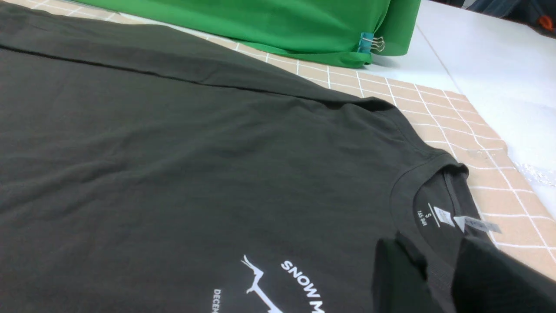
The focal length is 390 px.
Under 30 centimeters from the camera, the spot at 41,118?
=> No
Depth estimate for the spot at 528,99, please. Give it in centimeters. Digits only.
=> 72.6
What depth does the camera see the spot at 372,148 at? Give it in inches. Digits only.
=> 17.6
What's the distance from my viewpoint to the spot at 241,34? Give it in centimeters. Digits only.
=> 61.9
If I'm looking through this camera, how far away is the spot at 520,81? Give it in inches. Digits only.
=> 31.6
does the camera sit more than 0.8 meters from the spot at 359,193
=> No
